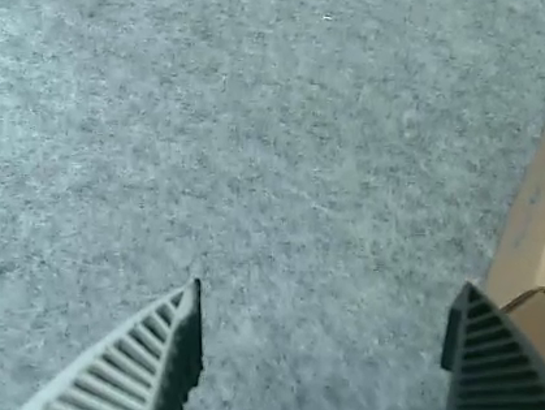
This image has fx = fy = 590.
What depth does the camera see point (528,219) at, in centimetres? approximately 21.3 centimetres
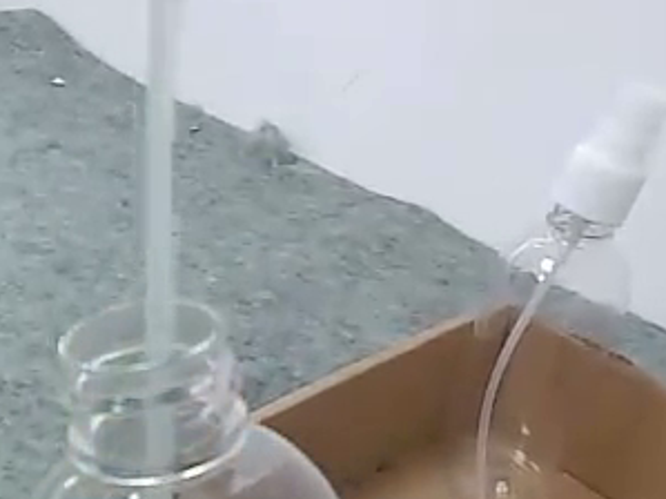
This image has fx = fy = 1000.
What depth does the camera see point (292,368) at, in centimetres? approximately 40.0 centimetres
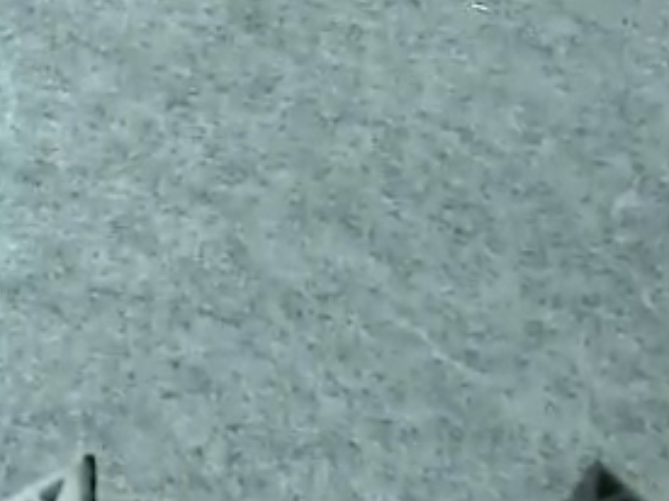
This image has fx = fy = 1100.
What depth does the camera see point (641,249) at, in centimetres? approximately 25.3 centimetres
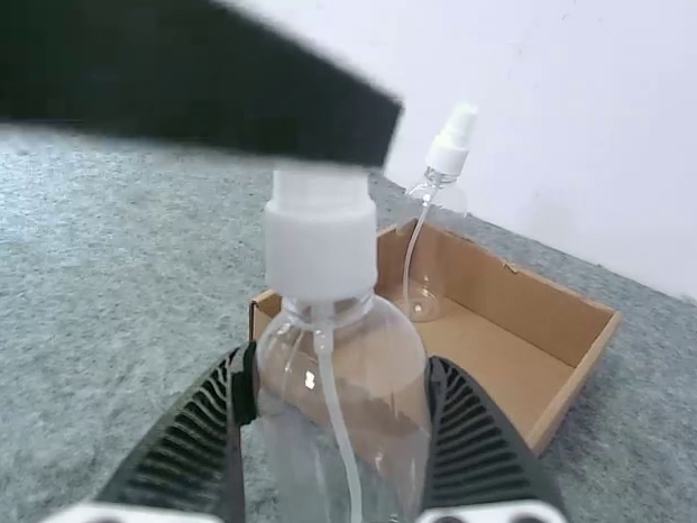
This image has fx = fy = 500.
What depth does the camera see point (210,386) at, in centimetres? approximately 11.5 centimetres
